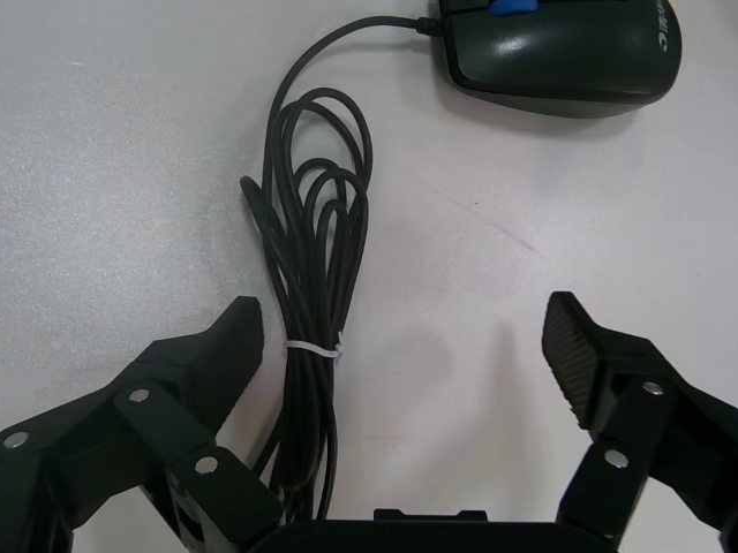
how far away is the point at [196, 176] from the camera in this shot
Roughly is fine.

17cm

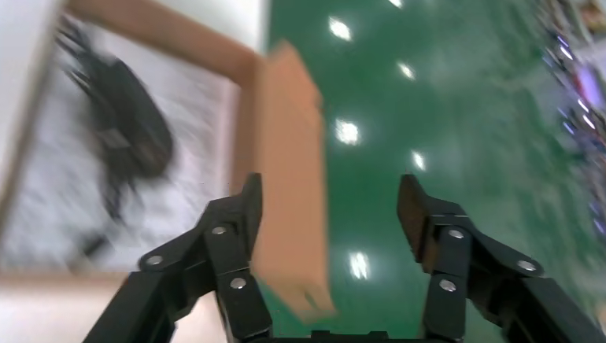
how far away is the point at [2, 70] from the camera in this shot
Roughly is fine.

27cm

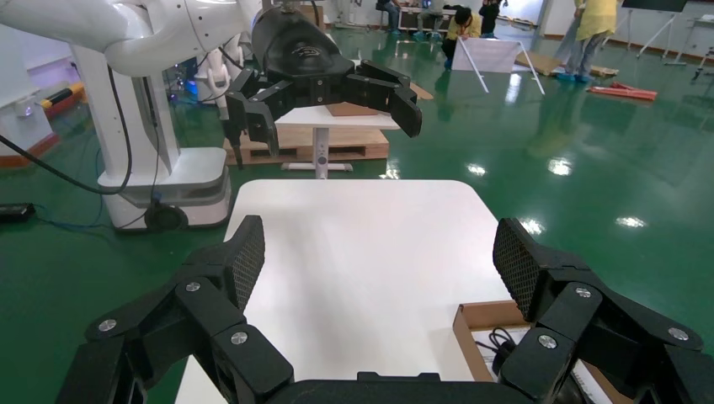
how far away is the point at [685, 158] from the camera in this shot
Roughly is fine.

279cm

